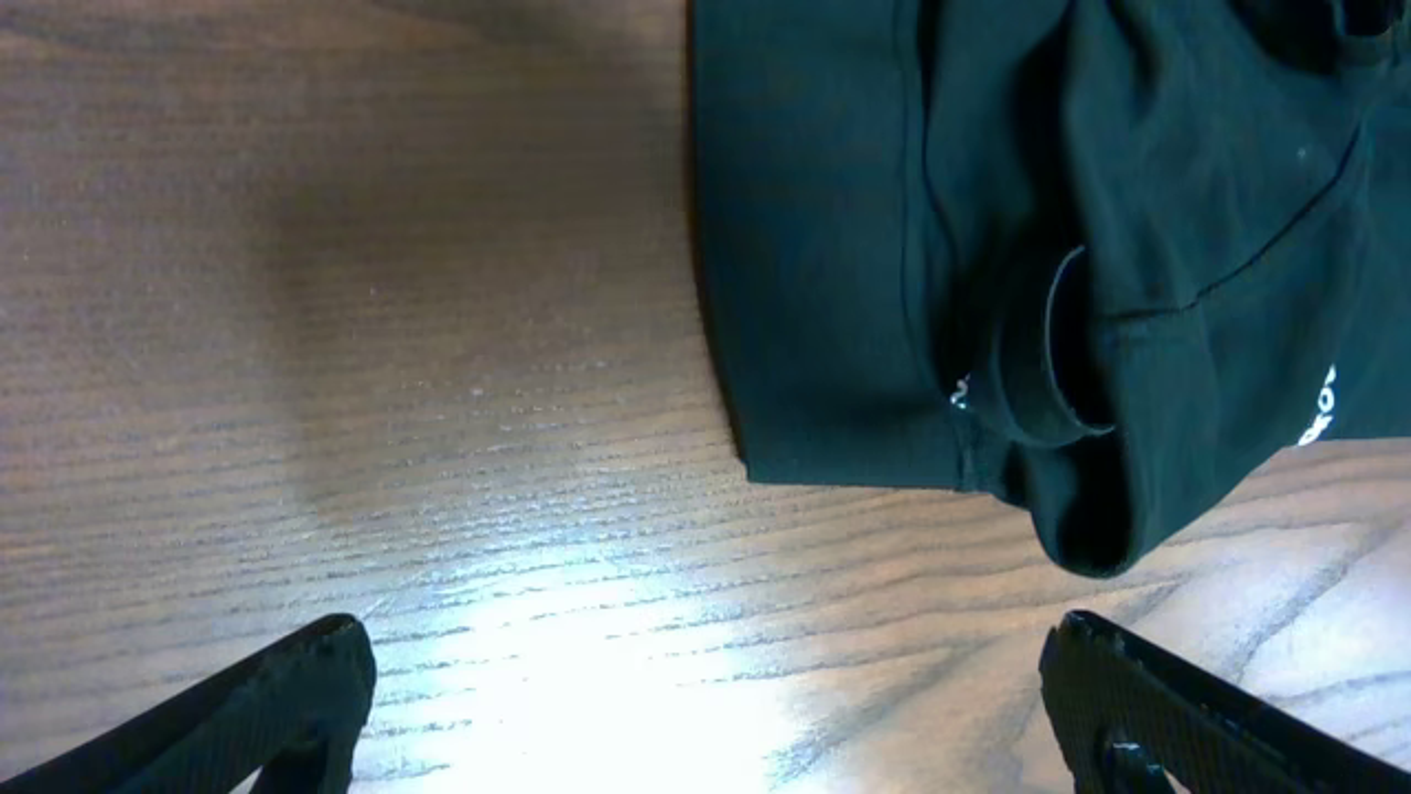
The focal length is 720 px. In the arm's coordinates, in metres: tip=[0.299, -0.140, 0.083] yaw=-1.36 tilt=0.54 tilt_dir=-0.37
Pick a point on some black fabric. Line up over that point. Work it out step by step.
Black fabric: pixel (1054, 199)
Spot straight below the gripper: (594, 524)
Error right in the image ≈ 0.129 m
Error up in the image ≈ 0.090 m
Image right, in the arm's axes = (cos(yaw), sin(yaw)) = (cos(-1.36), sin(-1.36)) = (0.209, -0.978)
Image up, in the arm's axes = (-sin(yaw), cos(yaw)) = (0.978, 0.209)
Move = error right * image right + error up * image up = 0.129 * (0.209, -0.978) + 0.090 * (0.978, 0.209) = (0.115, -0.107) m
Target = tip + move = (0.299, -0.140) + (0.115, -0.107) = (0.414, -0.247) m
Distance to move = sqrt(0.115^2 + (-0.107)^2) = 0.157 m
Lined up already (within 0.02 m)? 0.157 >= 0.02, so no
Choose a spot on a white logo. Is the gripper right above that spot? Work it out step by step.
White logo: pixel (1326, 395)
Spot straight below the gripper: (594, 524)
Error right in the image ≈ 0.234 m
Error up in the image ≈ 0.035 m
Image right, in the arm's axes = (cos(yaw), sin(yaw)) = (cos(-1.36), sin(-1.36)) = (0.209, -0.978)
Image up, in the arm's axes = (-sin(yaw), cos(yaw)) = (0.978, 0.209)
Move = error right * image right + error up * image up = 0.234 * (0.209, -0.978) + 0.035 * (0.978, 0.209) = (0.083, -0.222) m
Target = tip + move = (0.299, -0.140) + (0.083, -0.222) = (0.382, -0.362) m
Distance to move = sqrt(0.083^2 + (-0.222)^2) = 0.237 m
Lined up (within 0.02 m)? 0.237 >= 0.02, so no
